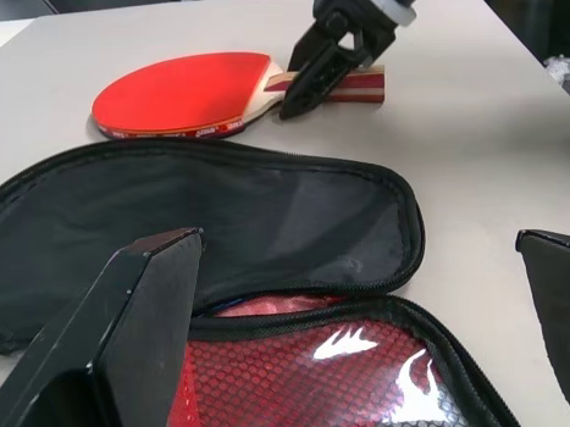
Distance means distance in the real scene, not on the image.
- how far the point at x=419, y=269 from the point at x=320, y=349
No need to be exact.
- approximately 8 centimeters
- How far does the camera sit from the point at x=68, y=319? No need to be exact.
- approximately 7 centimeters
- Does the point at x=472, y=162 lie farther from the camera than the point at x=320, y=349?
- yes
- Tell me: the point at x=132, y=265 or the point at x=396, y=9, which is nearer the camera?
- the point at x=132, y=265
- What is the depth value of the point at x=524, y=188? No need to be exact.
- approximately 29 centimeters
